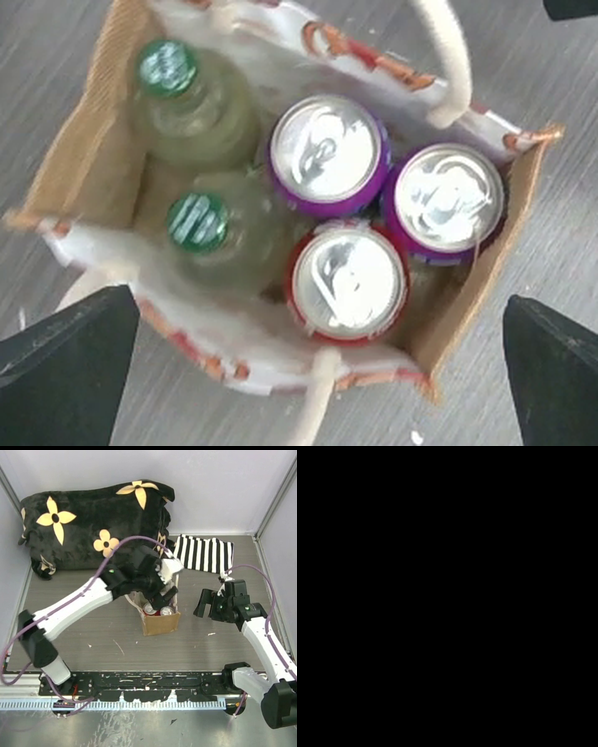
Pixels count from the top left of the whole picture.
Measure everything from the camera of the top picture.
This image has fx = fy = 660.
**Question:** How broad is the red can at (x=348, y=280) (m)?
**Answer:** roughly 0.059 m

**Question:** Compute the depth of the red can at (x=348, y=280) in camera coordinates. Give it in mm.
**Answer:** It's about 318 mm away.

